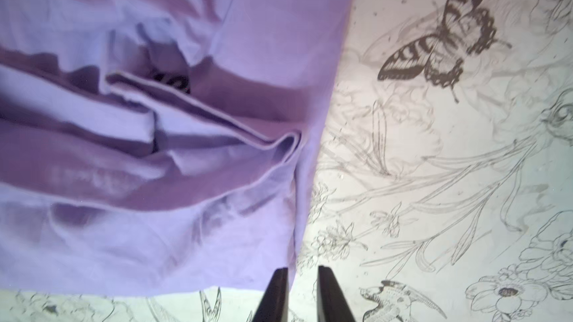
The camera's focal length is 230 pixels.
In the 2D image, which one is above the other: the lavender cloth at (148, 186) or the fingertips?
The lavender cloth at (148, 186) appears above the fingertips in the 2D image.

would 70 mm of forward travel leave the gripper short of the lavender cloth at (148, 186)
Nope.

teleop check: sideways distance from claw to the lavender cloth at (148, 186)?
It comes to 9.7 cm left.

